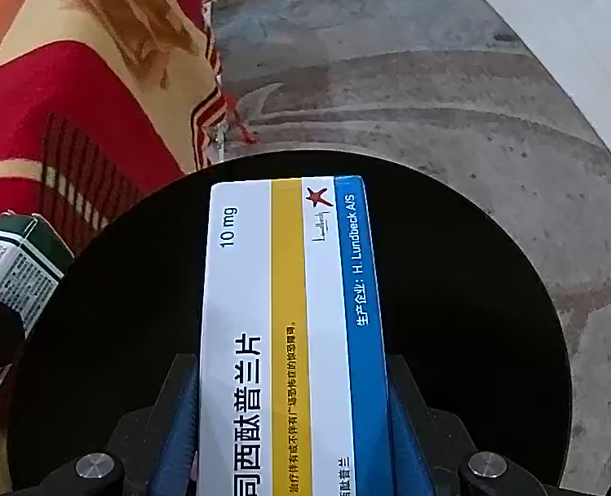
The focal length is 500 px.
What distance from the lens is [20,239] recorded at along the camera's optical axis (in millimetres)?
130

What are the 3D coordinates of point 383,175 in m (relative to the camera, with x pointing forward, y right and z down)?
(0.195, 0.031, -0.028)

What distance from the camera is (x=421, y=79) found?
92.1cm

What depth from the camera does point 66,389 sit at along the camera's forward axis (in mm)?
188

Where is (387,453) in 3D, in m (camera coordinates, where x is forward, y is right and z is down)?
(0.095, 0.017, 0.041)

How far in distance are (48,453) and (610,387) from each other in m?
0.634

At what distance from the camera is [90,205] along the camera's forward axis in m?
0.266

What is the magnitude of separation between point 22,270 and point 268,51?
1.031 meters

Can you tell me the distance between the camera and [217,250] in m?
0.124

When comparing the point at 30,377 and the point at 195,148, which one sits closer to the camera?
the point at 30,377

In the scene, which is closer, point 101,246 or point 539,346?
point 539,346

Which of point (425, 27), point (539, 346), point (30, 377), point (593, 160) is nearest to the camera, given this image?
point (539, 346)

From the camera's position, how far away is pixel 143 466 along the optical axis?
0.077 metres

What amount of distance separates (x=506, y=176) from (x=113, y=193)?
64.6 centimetres

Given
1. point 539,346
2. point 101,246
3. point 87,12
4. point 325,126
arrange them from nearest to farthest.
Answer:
1. point 539,346
2. point 101,246
3. point 87,12
4. point 325,126

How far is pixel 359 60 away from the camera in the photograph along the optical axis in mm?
983

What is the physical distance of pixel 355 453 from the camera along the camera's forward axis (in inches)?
3.75

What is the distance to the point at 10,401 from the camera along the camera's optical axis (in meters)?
0.165

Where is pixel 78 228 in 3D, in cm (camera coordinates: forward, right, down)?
(24.9, -12.0, -1.0)

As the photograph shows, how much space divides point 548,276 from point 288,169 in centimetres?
57.1

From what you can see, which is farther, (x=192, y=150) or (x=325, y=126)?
(x=325, y=126)

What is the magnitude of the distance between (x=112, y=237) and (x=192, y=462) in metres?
0.131

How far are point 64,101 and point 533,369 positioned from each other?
0.925 feet
